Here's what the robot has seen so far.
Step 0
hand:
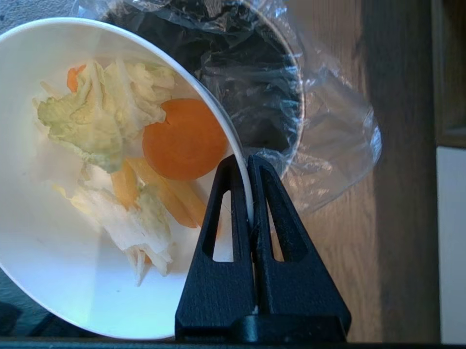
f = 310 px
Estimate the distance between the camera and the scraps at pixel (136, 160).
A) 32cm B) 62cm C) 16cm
C
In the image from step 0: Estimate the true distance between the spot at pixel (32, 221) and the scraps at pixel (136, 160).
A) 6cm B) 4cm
A
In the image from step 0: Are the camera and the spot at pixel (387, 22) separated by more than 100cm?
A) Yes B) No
B
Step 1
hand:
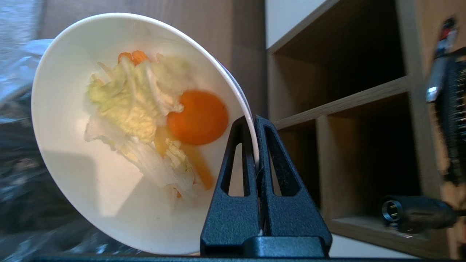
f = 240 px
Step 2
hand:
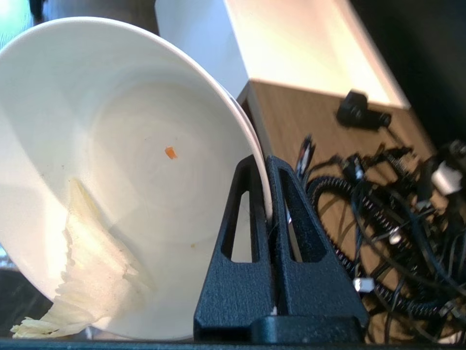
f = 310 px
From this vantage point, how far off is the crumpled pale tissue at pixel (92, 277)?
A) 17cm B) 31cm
A
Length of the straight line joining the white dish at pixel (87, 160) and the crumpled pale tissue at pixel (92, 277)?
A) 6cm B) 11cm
A
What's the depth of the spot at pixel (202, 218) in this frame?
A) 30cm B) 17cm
B
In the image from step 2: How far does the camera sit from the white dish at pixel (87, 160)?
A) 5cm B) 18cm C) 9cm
B
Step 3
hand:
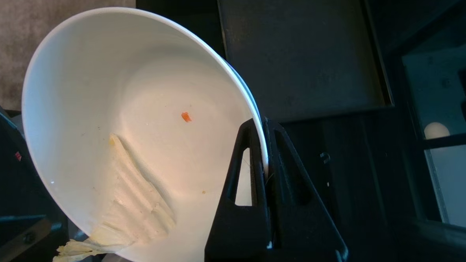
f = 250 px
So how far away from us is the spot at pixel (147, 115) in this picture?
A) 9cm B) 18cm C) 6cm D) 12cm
B
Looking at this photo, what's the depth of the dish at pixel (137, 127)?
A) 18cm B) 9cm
A
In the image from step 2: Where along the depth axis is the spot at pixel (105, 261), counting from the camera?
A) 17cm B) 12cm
A
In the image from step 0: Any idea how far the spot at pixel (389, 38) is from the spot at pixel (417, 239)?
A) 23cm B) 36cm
B
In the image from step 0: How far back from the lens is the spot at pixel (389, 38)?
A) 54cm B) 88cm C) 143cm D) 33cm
A
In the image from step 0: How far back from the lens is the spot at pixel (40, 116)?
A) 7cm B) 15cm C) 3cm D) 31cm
B
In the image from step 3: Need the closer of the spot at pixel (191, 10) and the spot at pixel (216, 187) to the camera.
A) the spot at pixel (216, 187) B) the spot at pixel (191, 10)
A
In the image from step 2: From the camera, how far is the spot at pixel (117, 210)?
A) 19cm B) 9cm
A
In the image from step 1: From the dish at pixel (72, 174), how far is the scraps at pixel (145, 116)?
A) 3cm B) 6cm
B
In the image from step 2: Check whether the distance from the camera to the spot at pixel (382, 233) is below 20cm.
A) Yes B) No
B
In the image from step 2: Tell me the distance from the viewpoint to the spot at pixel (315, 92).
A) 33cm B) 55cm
B
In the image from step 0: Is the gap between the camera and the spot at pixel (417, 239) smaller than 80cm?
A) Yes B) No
A
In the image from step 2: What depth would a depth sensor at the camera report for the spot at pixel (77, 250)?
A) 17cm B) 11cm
A
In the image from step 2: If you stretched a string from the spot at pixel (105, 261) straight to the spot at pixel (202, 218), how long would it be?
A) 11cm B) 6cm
B
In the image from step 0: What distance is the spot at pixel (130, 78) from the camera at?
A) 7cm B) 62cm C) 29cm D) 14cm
D
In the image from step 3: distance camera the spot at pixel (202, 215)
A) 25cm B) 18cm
B
